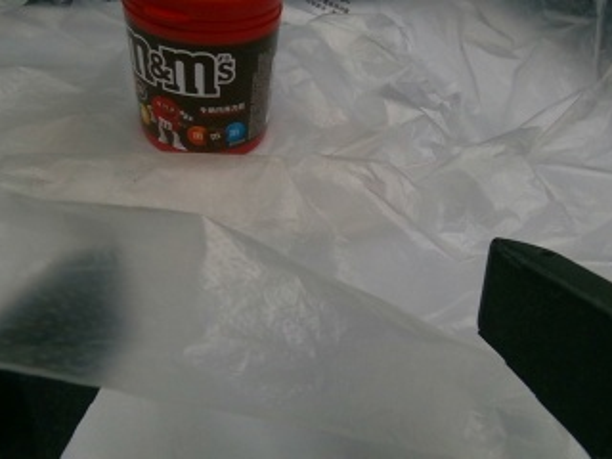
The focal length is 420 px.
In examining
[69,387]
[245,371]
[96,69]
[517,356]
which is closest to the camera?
[69,387]

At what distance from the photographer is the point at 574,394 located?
7.4 cm

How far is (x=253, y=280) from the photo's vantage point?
5.38 inches

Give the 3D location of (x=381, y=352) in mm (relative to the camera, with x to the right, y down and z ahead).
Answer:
(23, 37, 129)

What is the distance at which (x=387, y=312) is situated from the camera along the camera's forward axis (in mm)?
147

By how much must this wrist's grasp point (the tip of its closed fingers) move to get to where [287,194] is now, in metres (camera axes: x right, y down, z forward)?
(-0.006, -0.022, 0.067)

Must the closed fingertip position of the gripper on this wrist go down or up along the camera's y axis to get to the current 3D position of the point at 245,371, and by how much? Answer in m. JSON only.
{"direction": "down", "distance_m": 0.033}

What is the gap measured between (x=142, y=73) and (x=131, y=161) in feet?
0.12

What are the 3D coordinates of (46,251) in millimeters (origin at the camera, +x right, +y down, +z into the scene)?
(-86, 7, 130)

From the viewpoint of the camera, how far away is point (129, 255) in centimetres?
13.4

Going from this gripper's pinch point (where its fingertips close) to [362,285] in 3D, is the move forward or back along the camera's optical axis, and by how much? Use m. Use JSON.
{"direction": "forward", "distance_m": 0.047}

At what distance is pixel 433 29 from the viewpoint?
1.079 feet

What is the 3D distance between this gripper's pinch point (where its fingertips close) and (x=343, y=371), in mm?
38

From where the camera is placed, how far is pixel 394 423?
0.368 feet

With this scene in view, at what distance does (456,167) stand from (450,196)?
0.02 metres

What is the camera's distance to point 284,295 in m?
0.14

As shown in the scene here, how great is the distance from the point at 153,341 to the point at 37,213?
81 mm

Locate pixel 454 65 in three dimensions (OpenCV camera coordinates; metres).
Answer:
(0.100, -0.112, 0.293)

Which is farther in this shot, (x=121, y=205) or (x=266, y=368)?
(x=121, y=205)

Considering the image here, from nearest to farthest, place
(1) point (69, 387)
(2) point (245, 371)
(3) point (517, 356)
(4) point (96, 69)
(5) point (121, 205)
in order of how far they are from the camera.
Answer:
(1) point (69, 387)
(3) point (517, 356)
(2) point (245, 371)
(5) point (121, 205)
(4) point (96, 69)

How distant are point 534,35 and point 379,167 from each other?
0.808 feet

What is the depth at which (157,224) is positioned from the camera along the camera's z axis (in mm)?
151

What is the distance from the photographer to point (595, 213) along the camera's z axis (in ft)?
0.70

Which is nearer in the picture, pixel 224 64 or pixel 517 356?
pixel 517 356

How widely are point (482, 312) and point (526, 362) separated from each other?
0.54 inches

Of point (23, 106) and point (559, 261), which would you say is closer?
point (559, 261)

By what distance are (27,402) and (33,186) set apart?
13.1cm
